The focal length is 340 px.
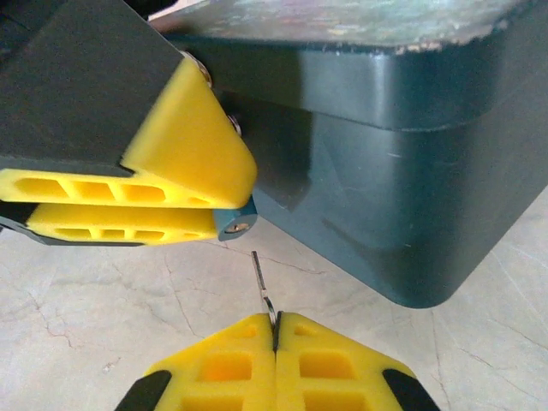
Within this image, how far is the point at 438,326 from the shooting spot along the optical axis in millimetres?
138

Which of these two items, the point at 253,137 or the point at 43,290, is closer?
the point at 253,137

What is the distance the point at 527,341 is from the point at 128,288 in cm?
20.6

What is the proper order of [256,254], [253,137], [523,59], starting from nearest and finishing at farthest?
1. [523,59]
2. [253,137]
3. [256,254]

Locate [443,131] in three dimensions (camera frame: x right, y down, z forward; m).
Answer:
(0.033, -0.014, 0.064)

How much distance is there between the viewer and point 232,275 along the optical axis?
189mm

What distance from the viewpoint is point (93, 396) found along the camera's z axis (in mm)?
180

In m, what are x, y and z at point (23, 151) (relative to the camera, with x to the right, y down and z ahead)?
(-0.049, -0.011, 0.066)

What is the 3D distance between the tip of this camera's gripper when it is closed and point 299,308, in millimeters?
74

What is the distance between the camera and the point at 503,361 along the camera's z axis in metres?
0.124

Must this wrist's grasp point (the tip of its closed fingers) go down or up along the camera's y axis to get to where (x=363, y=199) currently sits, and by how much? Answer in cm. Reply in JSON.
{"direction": "up", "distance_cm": 3.7}

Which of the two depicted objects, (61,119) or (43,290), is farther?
(43,290)

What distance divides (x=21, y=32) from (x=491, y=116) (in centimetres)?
10.5

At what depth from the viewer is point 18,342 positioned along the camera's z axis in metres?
0.223

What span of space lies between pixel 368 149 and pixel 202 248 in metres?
0.150

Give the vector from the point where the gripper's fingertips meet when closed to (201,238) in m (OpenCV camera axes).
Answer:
(-0.026, -0.024, 0.026)

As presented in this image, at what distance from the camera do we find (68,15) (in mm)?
79

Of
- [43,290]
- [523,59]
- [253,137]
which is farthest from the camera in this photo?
[43,290]

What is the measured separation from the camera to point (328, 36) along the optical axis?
2.68 inches

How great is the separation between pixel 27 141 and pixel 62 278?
0.212 meters

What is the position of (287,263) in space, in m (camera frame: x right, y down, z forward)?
(0.009, 0.030, 0.180)

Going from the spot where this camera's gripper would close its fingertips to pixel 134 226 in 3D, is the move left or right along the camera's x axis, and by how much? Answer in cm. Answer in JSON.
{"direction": "left", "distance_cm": 4.5}

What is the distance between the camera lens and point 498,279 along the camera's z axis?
13.9 cm

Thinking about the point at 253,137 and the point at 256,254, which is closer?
the point at 253,137

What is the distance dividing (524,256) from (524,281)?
0.036ft

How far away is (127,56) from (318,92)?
4.7 cm

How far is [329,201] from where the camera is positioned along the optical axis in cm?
10.4
